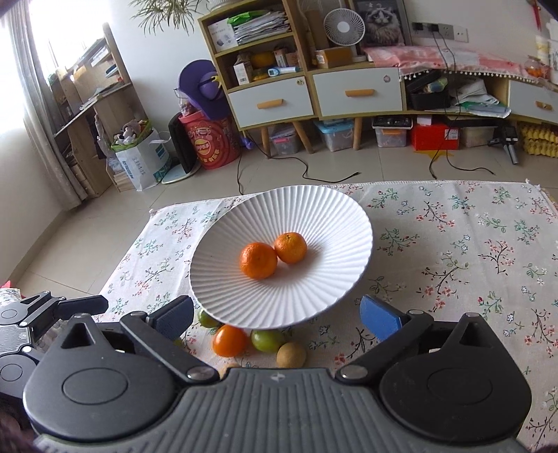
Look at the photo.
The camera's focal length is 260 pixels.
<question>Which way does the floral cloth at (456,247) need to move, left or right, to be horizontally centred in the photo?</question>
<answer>left</answer>
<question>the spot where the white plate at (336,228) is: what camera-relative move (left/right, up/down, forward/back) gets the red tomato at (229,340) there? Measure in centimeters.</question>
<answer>right: 11.2 cm, then up: 10.7 cm, then forward: 6.4 cm</answer>
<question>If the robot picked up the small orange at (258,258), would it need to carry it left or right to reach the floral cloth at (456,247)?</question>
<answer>right</answer>
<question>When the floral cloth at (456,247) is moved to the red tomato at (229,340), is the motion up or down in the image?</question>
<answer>down</answer>
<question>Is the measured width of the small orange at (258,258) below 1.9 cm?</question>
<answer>no</answer>
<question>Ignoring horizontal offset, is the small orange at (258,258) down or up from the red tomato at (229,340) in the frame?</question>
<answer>up</answer>
